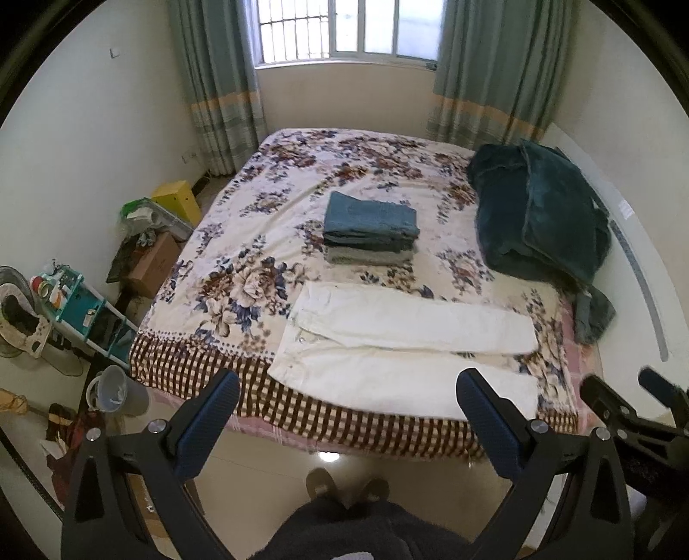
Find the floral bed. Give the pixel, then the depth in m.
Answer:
(300, 180), 1.224 m

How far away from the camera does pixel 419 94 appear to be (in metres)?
1.447

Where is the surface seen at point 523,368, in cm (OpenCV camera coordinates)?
(60.6, 26.6, 73.5)

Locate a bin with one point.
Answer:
[116,390]

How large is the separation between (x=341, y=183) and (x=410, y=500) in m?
1.519

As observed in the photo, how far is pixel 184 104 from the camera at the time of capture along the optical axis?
1.507m

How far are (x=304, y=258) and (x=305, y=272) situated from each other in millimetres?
63

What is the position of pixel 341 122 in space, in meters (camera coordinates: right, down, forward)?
(-0.047, -1.309, 1.756)

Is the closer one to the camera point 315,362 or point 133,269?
point 315,362

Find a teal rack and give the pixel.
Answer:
(86, 309)

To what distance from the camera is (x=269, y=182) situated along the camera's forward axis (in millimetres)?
1227

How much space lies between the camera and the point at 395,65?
1.299 m

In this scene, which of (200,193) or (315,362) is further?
(200,193)

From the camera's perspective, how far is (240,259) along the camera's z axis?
95.5 cm

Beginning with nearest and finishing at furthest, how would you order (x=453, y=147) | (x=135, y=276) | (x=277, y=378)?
(x=277, y=378) < (x=135, y=276) < (x=453, y=147)

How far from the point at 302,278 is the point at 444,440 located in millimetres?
696

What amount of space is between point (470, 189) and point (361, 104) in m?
1.077

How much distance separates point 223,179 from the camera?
2143 mm

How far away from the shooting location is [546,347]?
770 mm

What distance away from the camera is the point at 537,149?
2.835ft

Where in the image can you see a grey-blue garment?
(594, 313)

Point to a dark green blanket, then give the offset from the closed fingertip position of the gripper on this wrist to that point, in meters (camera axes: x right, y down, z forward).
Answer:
(538,215), offset (0.702, -0.314, 0.630)
